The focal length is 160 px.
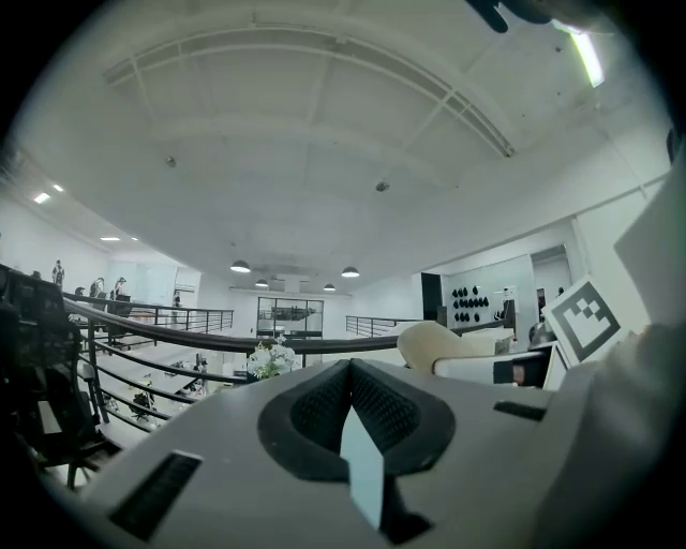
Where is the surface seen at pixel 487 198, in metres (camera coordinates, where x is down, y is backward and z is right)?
(-1.332, -2.118, 2.477)

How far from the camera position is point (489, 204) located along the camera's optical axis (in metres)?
2.094

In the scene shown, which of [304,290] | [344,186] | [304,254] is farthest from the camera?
[304,290]

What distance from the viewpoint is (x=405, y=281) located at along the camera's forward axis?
15.712 ft

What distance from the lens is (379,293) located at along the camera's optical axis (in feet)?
19.324

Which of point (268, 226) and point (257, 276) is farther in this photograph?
point (257, 276)

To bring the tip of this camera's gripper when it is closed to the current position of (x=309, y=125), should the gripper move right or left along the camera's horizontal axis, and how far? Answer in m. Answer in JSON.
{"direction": "left", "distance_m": 0.501}

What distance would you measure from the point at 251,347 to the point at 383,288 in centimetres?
536.7

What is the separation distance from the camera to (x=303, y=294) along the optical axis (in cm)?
752.8

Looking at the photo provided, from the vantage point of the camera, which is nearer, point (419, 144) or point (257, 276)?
point (419, 144)

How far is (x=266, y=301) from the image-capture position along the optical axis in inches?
276.25

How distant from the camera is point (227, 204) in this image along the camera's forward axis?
2968mm

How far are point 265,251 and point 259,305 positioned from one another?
10.233 ft

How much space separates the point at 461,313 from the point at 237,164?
21.446ft

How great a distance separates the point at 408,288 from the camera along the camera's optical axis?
4623 mm

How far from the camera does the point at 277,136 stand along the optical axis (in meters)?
1.846

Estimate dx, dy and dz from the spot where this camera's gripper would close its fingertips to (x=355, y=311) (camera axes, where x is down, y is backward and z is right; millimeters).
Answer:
(1651, -7350, 488)

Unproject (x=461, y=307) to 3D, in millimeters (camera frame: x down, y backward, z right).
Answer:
(969, -4236, 3531)

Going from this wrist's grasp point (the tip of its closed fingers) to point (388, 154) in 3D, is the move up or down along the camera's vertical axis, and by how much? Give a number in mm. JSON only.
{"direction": "up", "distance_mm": 1987}

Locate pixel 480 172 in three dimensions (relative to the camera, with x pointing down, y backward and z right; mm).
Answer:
(-1863, -2101, 2448)

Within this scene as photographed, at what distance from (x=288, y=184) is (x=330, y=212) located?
3.735 feet

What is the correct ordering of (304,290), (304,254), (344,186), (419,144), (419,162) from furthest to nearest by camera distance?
(304,290)
(304,254)
(344,186)
(419,162)
(419,144)

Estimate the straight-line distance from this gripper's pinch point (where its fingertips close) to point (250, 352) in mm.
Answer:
901

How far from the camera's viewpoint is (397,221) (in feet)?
12.746

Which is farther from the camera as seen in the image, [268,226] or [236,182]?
[268,226]

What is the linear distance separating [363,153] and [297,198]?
1.622 meters

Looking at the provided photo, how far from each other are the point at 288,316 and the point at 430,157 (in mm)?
7548
